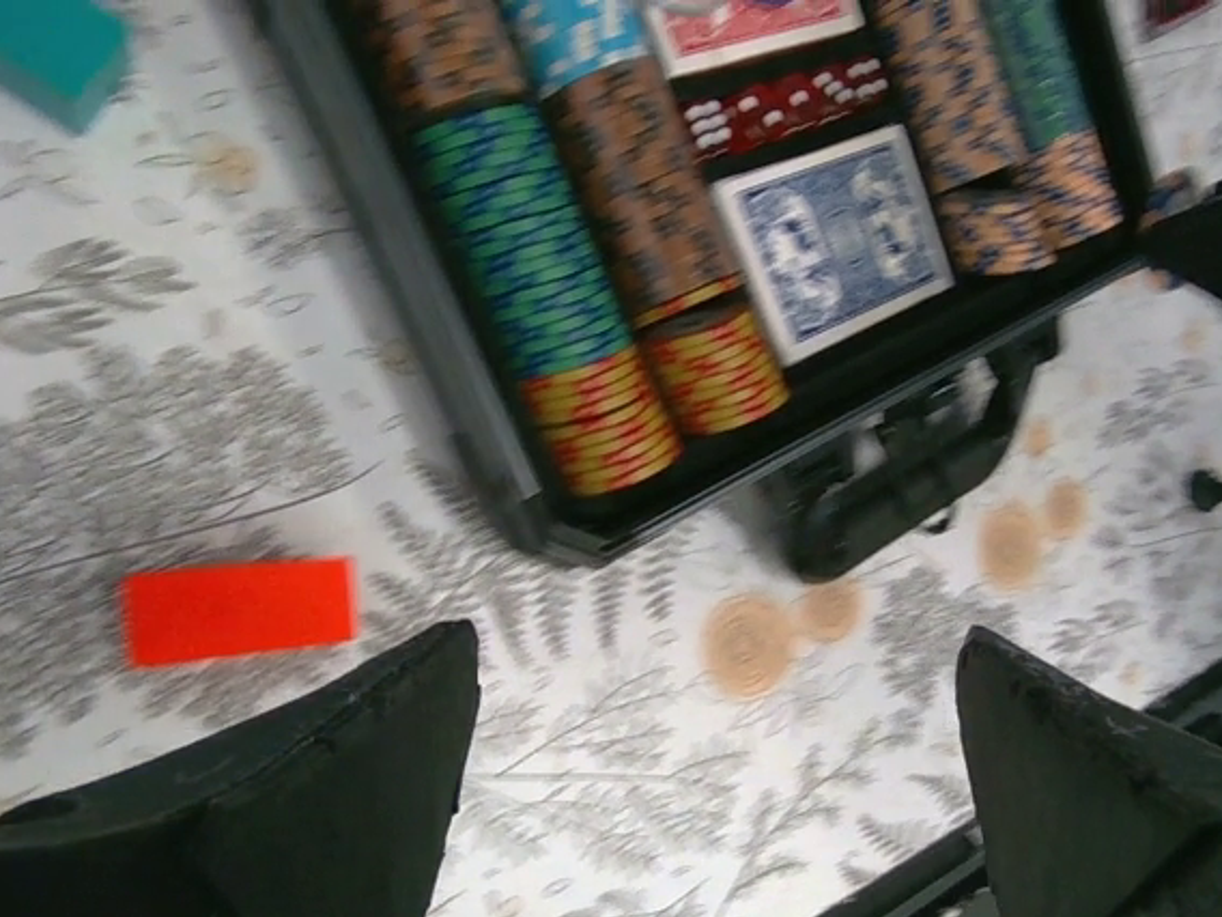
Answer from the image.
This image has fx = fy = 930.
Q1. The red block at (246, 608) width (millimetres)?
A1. 24 millimetres

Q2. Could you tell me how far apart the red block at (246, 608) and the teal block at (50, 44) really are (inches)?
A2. 5.5 inches

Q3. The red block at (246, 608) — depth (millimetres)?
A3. 241 millimetres

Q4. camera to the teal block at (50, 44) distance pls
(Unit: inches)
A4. 8.4 inches

